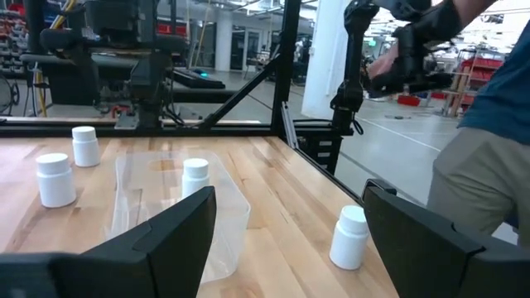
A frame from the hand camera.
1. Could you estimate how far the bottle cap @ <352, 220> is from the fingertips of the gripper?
0.192 metres
